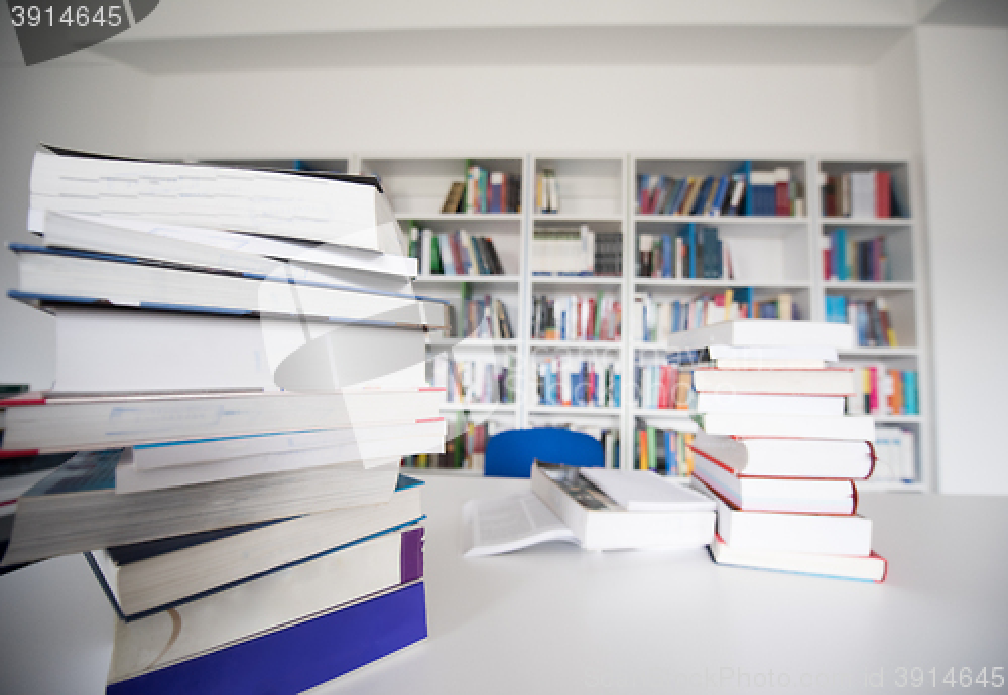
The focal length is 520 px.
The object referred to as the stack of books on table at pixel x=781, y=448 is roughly three hundred three millimetres long.
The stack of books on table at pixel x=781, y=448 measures two hundred thirteen millimetres across.
